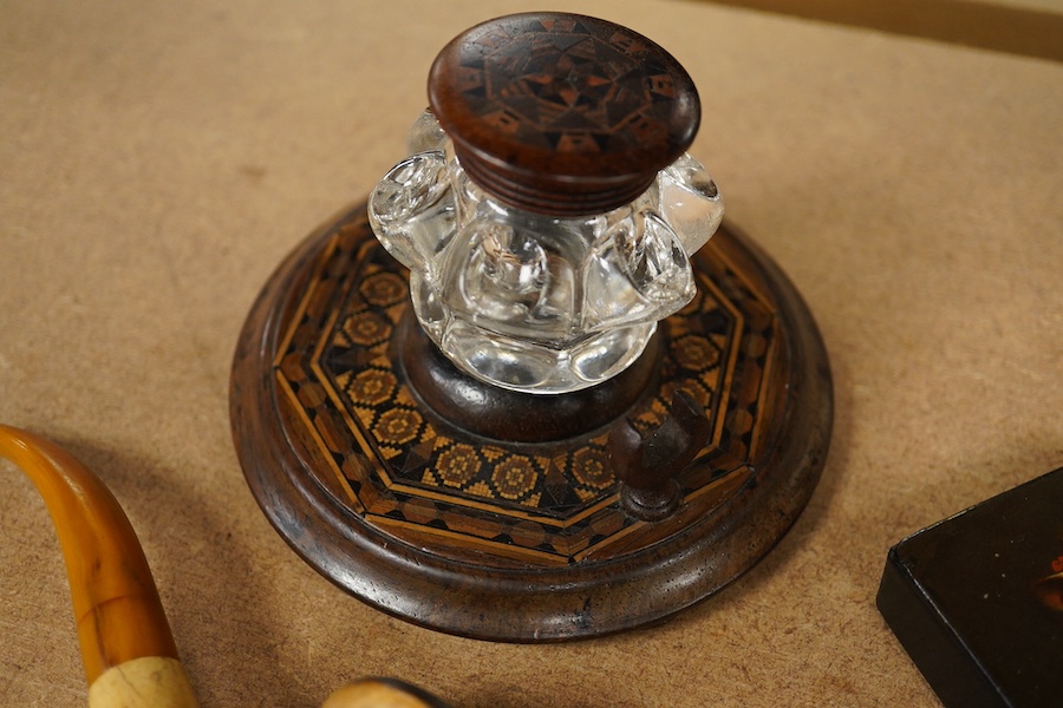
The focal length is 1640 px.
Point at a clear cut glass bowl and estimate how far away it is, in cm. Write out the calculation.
Pixel: (539, 267)
Endpoints: (379, 238), (695, 288)
Apparent span = sqrt((695 - 379)^2 + (288 - 238)^2) = 320 px
True span: about 7.1 cm
Distance from the camera = focal length * true span / apparent span = 1640 * 7.1 / 320 = 36.4 cm
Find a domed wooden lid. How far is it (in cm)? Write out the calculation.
Pixel: (561, 110)
Endpoints: (429, 91), (696, 129)
Apparent span = sqrt((696 - 429)^2 + (129 - 91)^2) = 270 px
True span: about 5.5 cm
Distance from the camera = focal length * true span / apparent span = 1640 * 5.5 / 270 = 33.4 cm
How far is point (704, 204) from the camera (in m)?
0.376
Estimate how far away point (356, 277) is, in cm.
42.3
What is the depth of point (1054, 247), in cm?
47.3
